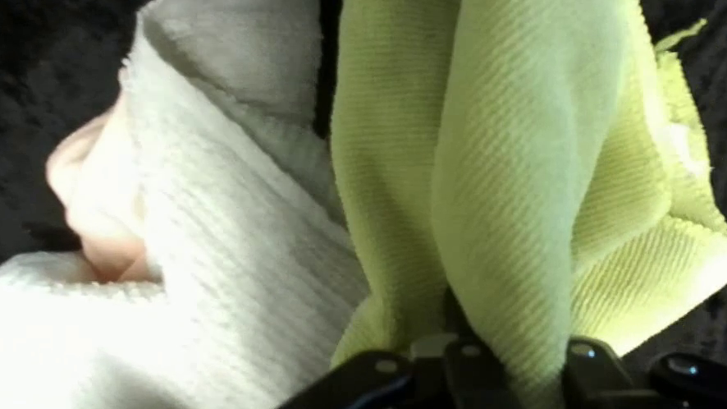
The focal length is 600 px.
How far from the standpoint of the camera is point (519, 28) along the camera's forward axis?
133 millimetres

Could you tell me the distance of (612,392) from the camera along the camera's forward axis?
10.2 cm

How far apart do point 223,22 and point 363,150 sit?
0.270 feet

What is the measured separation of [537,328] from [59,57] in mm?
193

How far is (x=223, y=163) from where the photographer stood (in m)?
0.20

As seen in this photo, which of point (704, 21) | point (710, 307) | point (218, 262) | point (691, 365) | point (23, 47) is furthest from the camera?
point (710, 307)

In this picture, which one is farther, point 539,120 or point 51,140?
point 51,140

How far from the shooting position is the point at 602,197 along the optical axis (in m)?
0.17

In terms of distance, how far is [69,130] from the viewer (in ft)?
0.77

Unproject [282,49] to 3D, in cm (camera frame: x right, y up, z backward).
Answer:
(-2.8, 5.4, -21.7)

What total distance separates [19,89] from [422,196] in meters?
0.16

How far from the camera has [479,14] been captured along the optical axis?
0.14 metres

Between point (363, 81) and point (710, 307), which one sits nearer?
point (363, 81)

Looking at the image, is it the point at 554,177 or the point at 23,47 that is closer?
the point at 554,177

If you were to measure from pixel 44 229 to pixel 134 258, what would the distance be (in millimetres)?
52

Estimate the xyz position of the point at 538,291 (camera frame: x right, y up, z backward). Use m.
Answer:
(0.038, -0.019, -0.128)

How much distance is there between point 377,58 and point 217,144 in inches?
2.68

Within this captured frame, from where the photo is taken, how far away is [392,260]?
0.511ft

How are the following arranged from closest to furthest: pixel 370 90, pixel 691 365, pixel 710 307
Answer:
pixel 691 365 → pixel 370 90 → pixel 710 307

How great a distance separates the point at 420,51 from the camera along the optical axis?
16.4 centimetres

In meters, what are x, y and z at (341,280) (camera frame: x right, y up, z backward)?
(-0.007, -0.026, -0.204)

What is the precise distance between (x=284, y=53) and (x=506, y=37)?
10.5cm

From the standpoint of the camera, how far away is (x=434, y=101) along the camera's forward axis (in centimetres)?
16.2
